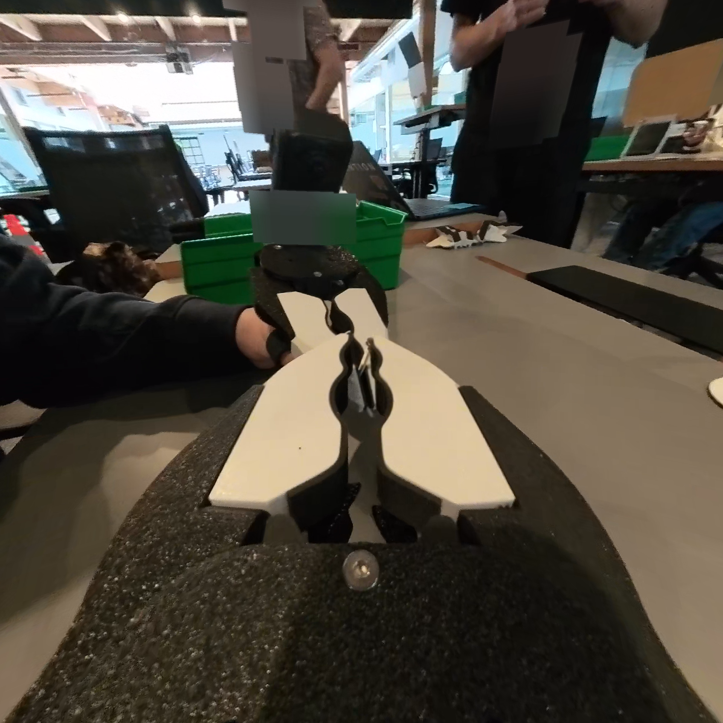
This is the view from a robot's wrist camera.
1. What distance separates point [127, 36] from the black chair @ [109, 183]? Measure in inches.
262.8 inches.
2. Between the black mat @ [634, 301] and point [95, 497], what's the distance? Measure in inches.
22.1 inches.
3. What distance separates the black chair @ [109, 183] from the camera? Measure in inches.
44.0 inches.
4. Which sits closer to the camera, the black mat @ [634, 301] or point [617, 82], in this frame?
The black mat @ [634, 301].
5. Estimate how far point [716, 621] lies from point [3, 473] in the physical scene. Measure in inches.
16.2 inches.
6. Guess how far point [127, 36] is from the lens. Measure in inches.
194.7 inches.
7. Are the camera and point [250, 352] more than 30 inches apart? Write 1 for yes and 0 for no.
0
